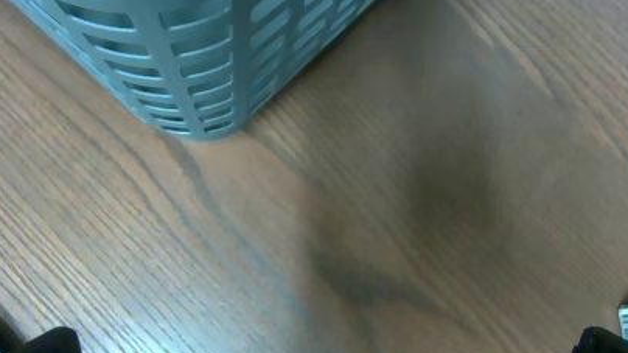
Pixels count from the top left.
[request] Which of pixel x=499, y=117 or pixel x=10, y=316 is the shorter distance from the camera?
[reply] pixel x=10, y=316
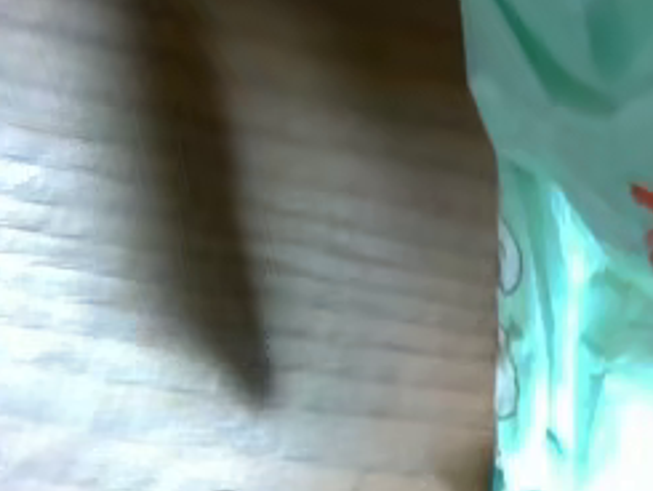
[request] Which of pixel x=249, y=44 or pixel x=243, y=476 is the shorter distance from the camera?
[reply] pixel x=249, y=44
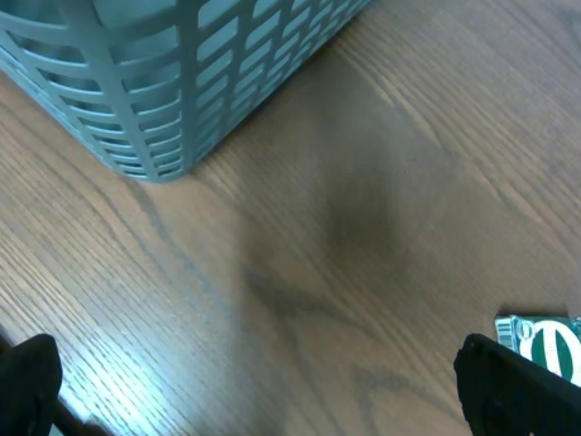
[request] Which of pixel x=243, y=302 or pixel x=572, y=274 is the shorter distance from the camera?
[reply] pixel x=243, y=302
